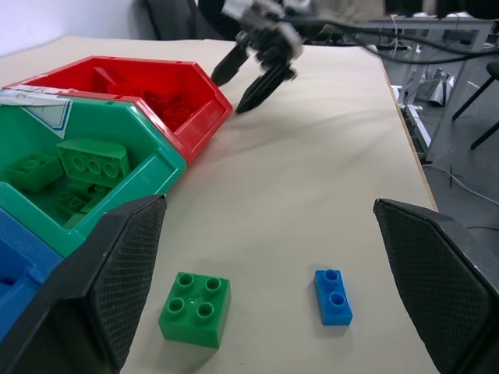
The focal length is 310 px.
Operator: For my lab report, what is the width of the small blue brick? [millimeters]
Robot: 16mm
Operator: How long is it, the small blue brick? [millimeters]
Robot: 33mm
